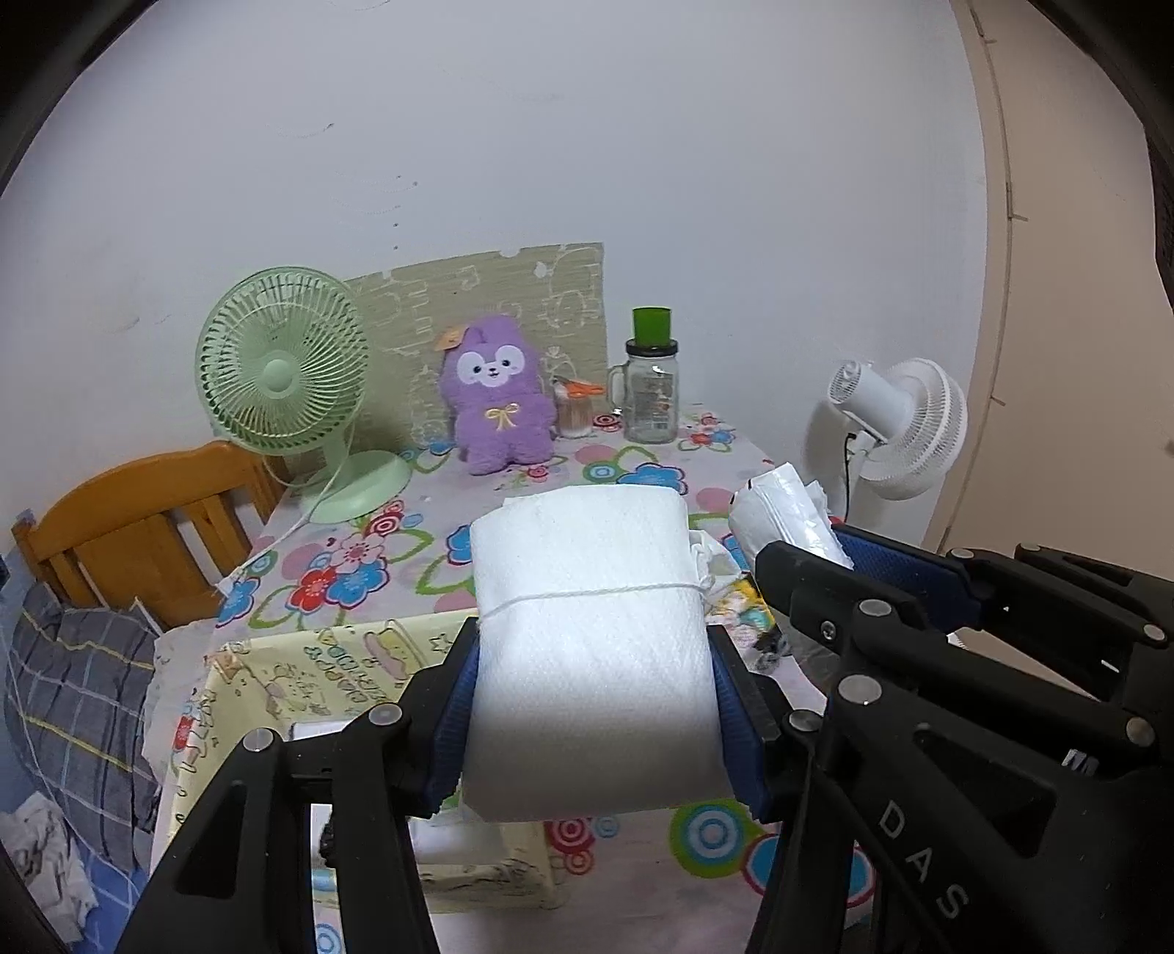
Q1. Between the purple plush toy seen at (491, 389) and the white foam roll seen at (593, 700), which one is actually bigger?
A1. the purple plush toy

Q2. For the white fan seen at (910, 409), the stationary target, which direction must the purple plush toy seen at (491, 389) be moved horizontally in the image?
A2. right

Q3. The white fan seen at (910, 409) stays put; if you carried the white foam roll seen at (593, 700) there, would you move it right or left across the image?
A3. right

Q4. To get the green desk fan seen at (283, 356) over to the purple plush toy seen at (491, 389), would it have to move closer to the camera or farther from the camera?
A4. farther

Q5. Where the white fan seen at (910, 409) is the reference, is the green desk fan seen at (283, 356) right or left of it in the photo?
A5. left

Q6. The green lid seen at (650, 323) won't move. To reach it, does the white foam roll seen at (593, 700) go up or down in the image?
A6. up

